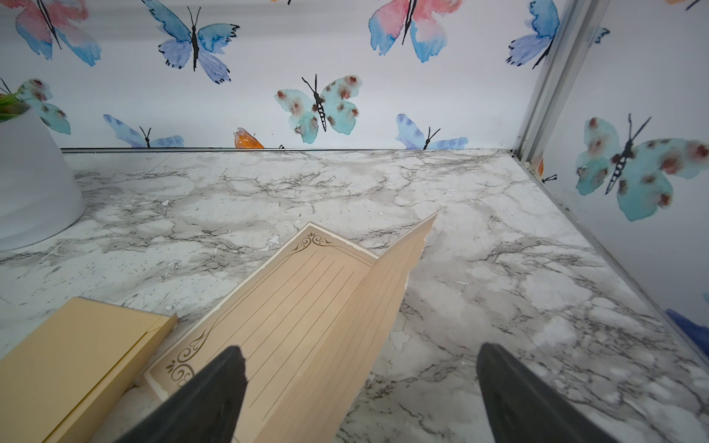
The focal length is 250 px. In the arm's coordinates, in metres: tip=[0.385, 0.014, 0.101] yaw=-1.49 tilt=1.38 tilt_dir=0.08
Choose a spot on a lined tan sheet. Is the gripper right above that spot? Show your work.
Lined tan sheet: at (308, 316)
Where the gripper would land: (358, 436)
Offset right in the image ≈ -0.042 m
Offset up in the image ≈ 0.076 m
Image right, in the arm's axes = (cos(yaw), sin(yaw)) = (cos(-1.49), sin(-1.49)) = (0.081, -0.997)
Image up, in the arm's axes = (-sin(yaw), cos(yaw)) = (0.997, 0.081)
Move = offset right · image right + offset up · image up = -0.042 · (0.081, -0.997) + 0.076 · (0.997, 0.081) = (0.072, 0.048) m
New position = tip + move = (0.385, 0.014) + (0.072, 0.048) = (0.457, 0.062) m
Length of the move = √(0.072² + 0.048²) = 0.087 m
Lined up (within 0.02 m)? 0.087 ≥ 0.02, so no
